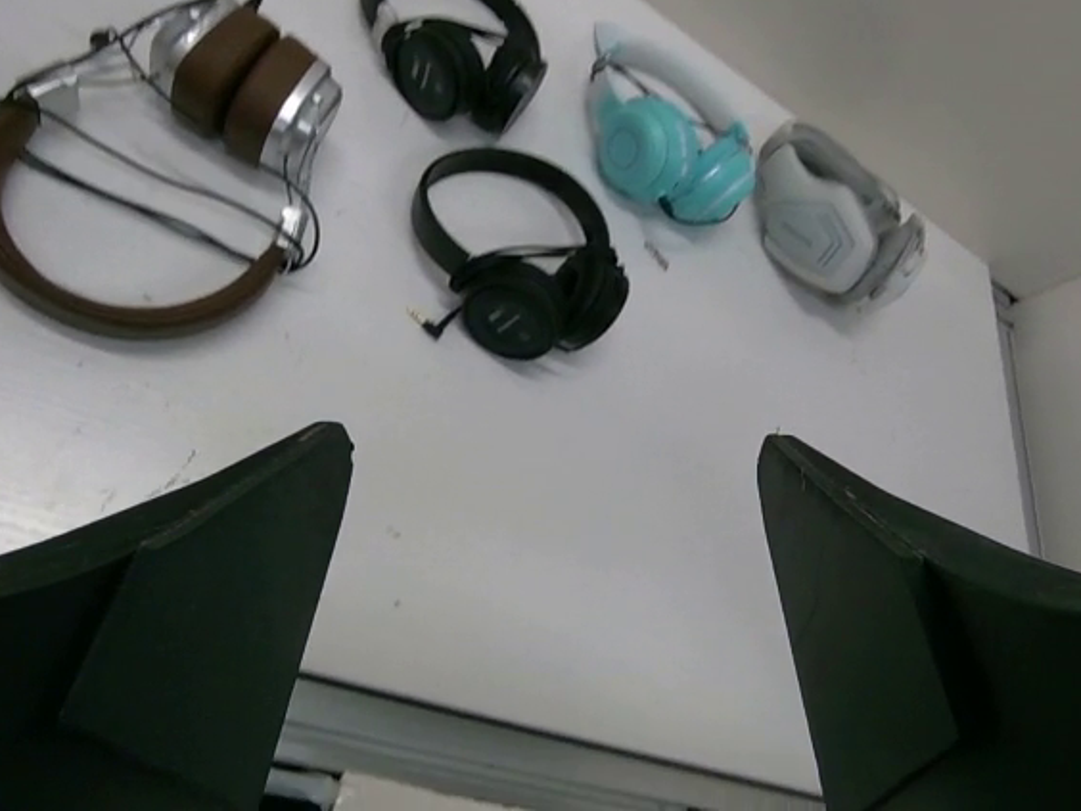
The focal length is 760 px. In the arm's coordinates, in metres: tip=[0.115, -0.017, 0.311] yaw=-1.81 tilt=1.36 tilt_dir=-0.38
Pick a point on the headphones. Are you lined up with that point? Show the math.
Headphones: pixel (434, 62)
Where the gripper would land if lowered straight down: (235, 600)
Gap right in the picture ≈ 0.053 m
Gap up in the picture ≈ 0.363 m
Picture right, in the arm's axes = (cos(yaw), sin(yaw)) = (cos(-1.81), sin(-1.81)) = (-0.237, -0.972)
Picture up, in the arm's axes = (-sin(yaw), cos(yaw)) = (0.972, -0.237)
Move = gap right * picture right + gap up * picture up = 0.053 * (-0.237, -0.972) + 0.363 * (0.972, -0.237) = (0.340, -0.138) m
Goal = tip + move = (0.115, -0.017) + (0.340, -0.138) = (0.455, -0.155) m
Distance to move = sqrt(0.340^2 + (-0.138)^2) = 0.367 m
Lined up (within 0.02 m)? 0.367 >= 0.02, so no
